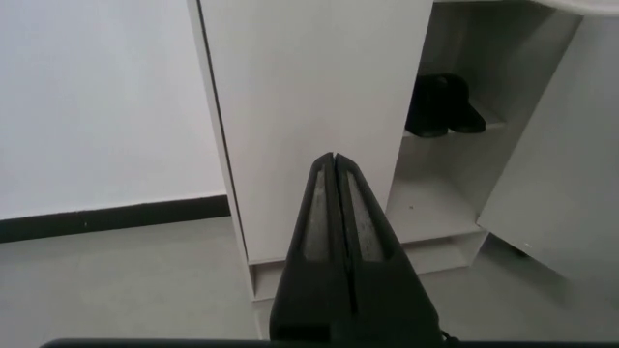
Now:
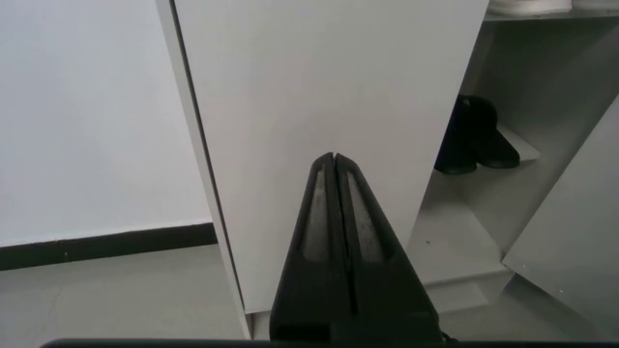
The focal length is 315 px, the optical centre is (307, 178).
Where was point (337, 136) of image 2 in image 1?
[325, 93]
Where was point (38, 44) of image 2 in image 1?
[70, 29]
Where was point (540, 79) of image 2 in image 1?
[503, 57]
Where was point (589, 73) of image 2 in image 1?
[539, 49]
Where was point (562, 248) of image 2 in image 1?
[523, 203]
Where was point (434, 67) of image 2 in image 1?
[400, 36]
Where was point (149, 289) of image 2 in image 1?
[162, 254]
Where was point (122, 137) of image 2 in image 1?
[139, 114]
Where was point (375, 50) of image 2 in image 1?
[353, 22]
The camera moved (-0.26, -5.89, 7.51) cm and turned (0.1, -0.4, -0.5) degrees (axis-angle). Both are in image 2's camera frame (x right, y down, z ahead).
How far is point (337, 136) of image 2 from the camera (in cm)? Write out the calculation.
Same point in image 1: (325, 93)
Lens distortion: small
Without the rotation = (325, 93) rotated by (-0.1, 0.4, 0.5) degrees = (328, 94)
Parallax in y = 94 - 136 = -42 px
Pixels from centre = 94 - 178 = -84 px
Depth = (focal length × move down - pixels from centre × move ahead) / parallax = (315 × (-5.89) - (-84) × 7.51) / (-42) = (-1855.35 - (-630.84)) / (-42) = -1224.51 / (-42) = 29.2 cm
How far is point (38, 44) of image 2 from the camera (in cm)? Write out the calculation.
Same point in image 1: (70, 29)
Lens distortion: small
Without the rotation = (70, 29) rotated by (-0.1, 0.4, 0.5) degrees = (75, 28)
Parallax in x = 75 - 38 = 37 px
Pixels from centre = 75 - 307 = -232 px
Depth = (focal length × move right - pixels from centre × move ahead) / parallax = (315 × (-0.26) - (-232) × 7.51) / 37 = (-81.9 - (-1742.32)) / 37 = 1660.42 / 37 = 44.9 cm
